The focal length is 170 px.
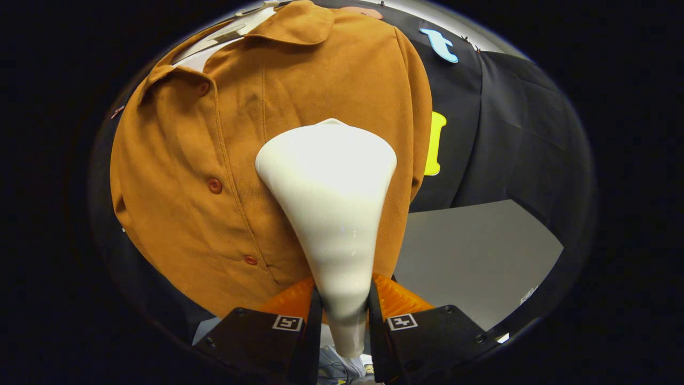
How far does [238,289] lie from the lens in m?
0.164

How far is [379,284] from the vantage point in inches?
4.47

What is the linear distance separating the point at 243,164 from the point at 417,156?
5.77 inches

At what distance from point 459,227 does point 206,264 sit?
40.8cm

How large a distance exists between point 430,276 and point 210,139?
11.55 inches

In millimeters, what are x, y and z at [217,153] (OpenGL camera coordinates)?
(-99, 40, -103)

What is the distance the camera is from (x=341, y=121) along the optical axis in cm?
11.6

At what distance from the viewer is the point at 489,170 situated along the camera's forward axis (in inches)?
26.92

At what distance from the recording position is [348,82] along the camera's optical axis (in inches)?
4.04

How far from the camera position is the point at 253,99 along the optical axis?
3.72 inches

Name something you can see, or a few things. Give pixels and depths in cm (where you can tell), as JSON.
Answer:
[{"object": "worktop", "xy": [475, 251], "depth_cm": 22.5}, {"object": "shirt", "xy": [214, 160], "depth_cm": 10.4}, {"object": "steamer", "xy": [331, 214]}]

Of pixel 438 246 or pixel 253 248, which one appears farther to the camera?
pixel 438 246

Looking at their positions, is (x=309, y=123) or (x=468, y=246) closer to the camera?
(x=309, y=123)

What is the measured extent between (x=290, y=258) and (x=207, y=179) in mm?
116

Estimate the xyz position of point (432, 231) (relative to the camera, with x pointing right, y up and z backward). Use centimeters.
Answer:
(15.0, -6.5, -27.8)

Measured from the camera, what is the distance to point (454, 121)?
0.606 m

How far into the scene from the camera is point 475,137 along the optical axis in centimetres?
68.7

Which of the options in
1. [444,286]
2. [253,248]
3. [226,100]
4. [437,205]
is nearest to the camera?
[226,100]
